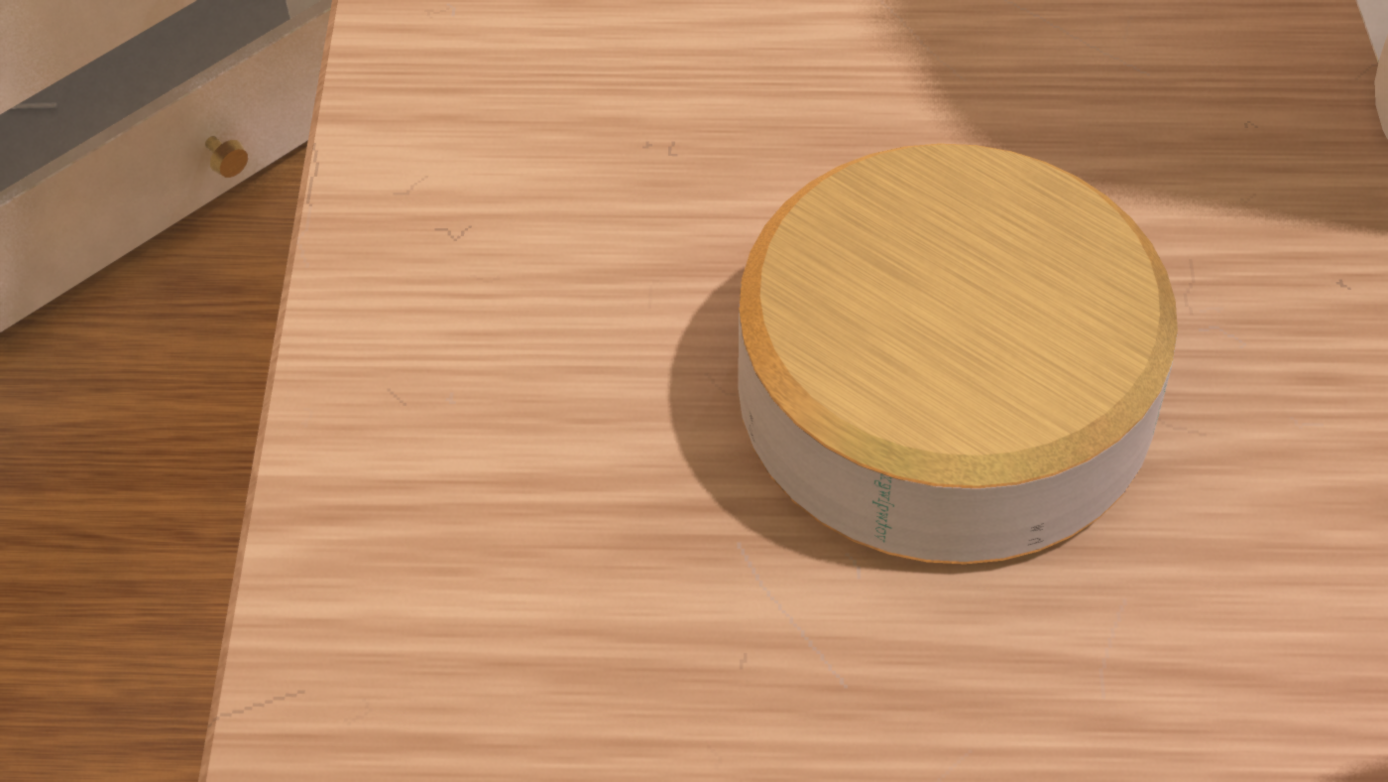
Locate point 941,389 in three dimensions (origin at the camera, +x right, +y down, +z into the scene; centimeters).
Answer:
(4.6, 0.0, 41.7)

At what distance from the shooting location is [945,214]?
1.452 ft

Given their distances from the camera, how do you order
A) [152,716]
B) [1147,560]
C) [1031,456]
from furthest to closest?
1. [152,716]
2. [1147,560]
3. [1031,456]

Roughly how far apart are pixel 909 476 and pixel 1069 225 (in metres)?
0.067

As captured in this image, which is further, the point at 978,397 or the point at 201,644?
the point at 201,644

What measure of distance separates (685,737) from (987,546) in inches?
2.70

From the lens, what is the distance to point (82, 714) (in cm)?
138.6

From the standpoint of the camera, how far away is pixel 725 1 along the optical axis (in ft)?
1.736

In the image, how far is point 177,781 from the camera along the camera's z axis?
1.358 meters

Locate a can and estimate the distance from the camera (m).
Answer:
[953,351], 0.422 m

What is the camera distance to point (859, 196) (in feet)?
1.462

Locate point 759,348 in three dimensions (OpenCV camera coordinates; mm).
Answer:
(13, -8, 426)

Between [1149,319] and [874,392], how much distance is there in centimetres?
5.6

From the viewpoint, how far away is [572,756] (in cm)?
41.2

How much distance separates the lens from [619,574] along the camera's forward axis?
435mm

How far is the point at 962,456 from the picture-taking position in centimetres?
40.8

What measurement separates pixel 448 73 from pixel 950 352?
0.156 m

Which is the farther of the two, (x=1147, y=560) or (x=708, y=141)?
(x=708, y=141)
